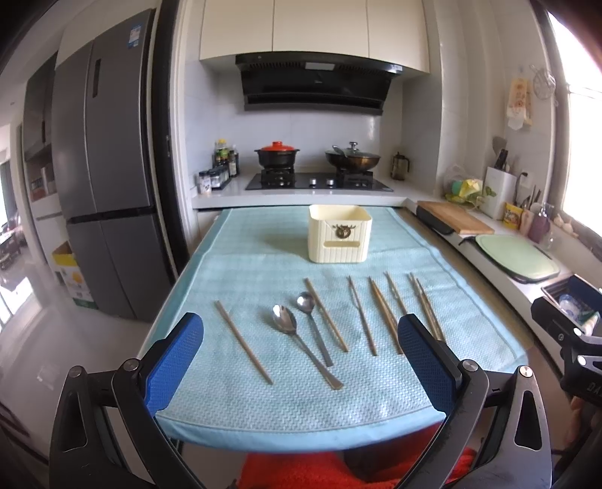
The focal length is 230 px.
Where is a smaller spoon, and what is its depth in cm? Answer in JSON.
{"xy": [306, 302], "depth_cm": 47.3}
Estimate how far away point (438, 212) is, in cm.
80.1
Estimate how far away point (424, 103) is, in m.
1.047
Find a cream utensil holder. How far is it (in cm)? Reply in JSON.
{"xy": [339, 230], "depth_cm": 58.7}
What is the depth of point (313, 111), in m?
1.347
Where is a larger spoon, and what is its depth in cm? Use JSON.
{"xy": [285, 321], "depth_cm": 42.4}
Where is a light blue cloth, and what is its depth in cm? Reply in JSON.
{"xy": [251, 262], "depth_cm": 63.8}
